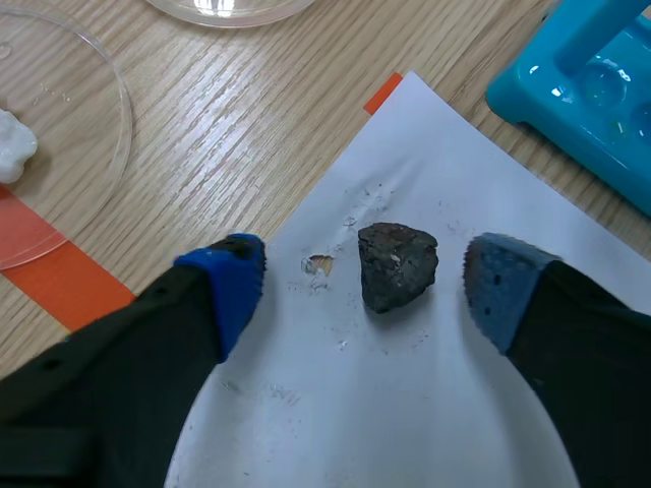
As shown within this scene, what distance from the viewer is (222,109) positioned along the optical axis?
0.447ft

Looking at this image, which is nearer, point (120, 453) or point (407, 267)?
point (120, 453)

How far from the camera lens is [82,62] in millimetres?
135

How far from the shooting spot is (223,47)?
14.1 centimetres

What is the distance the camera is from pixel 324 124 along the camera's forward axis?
0.138 meters

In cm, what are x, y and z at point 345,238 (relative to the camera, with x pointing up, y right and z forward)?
(0.4, 0.5, 13.0)

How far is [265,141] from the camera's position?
13.5cm

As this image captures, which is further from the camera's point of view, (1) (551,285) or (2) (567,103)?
(2) (567,103)

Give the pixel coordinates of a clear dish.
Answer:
(93, 113)

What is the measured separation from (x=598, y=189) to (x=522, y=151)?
3.0 cm

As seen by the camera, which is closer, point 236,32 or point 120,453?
point 120,453

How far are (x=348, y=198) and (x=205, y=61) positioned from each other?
70 millimetres

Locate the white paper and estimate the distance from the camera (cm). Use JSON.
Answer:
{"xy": [427, 408], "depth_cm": 12.3}

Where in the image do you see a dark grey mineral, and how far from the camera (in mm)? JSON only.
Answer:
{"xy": [397, 264], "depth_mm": 113}

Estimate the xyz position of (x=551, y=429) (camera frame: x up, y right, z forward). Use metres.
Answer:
(-0.056, 0.070, 0.124)

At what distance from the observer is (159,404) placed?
0.080 meters

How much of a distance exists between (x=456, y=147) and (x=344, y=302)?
67 mm

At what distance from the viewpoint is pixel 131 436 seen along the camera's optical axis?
0.072 meters

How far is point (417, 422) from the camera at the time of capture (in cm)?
12.2

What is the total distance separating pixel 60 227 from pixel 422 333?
119mm
